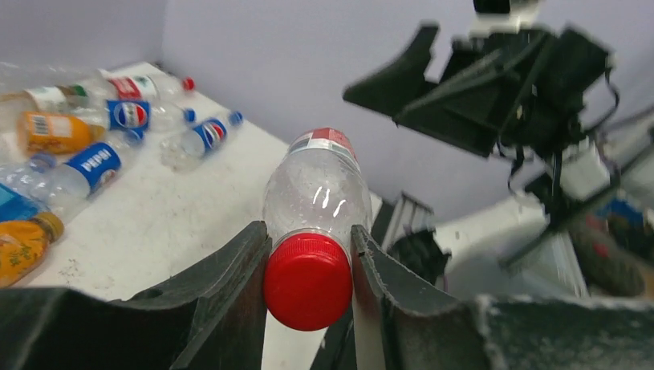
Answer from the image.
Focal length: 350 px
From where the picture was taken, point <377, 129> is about 82.1 cm away.
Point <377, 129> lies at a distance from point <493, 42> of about 52.8 cm.
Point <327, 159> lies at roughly 17.8 cm from the camera.
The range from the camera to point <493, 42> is 29.4 cm.
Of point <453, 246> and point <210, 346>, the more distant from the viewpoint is point <453, 246>.
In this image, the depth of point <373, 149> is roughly 85.2 cm.
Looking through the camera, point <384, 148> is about 83.9 cm away.
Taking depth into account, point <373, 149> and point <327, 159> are 68.7 cm apart.
